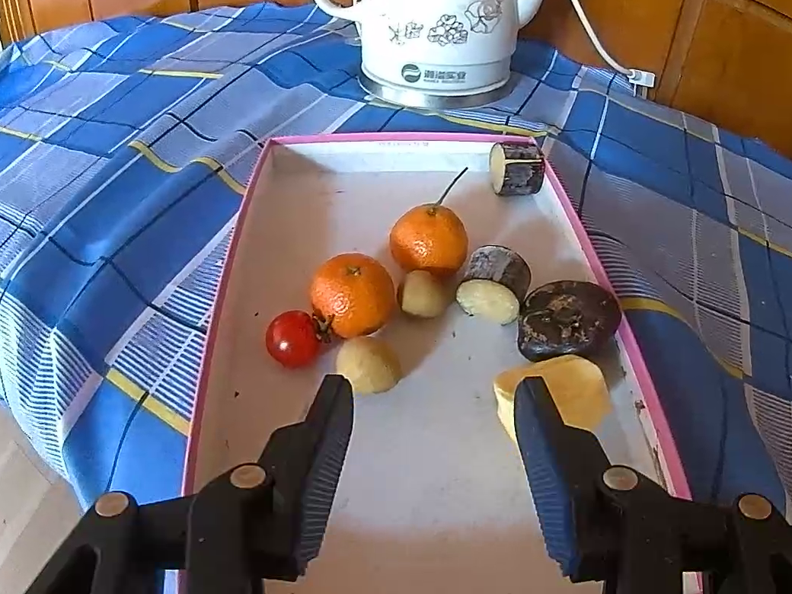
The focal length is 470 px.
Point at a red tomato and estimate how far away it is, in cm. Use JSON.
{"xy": [292, 340], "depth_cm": 19.5}
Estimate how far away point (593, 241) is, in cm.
26.7
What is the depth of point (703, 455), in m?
0.17
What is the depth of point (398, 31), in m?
0.36
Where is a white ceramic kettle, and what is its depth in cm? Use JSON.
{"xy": [441, 13], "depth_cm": 34.2}
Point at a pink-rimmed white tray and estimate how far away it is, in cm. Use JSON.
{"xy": [432, 573], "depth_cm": 14.8}
